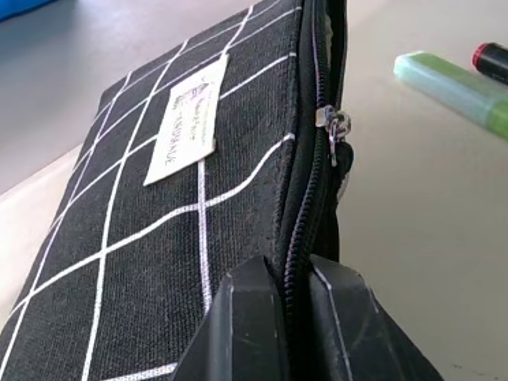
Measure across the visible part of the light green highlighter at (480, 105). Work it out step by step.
Real size ~ 2.2 cm
Opposite edges: (474, 121), (491, 82)
Size in pixels = sqrt((491 - 474)**2 + (121 - 82)**2) = 43 px
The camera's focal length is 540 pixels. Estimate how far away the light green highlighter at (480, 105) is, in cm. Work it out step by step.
Distance = focal length * real size / size in pixels = 540 * 2.2 / 43 = 27.6 cm
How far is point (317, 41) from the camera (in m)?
0.143
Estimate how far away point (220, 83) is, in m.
0.184
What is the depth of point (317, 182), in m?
0.105
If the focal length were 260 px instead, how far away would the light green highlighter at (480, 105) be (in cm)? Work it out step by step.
Distance = focal length * real size / size in pixels = 260 * 2.2 / 43 = 13.3 cm
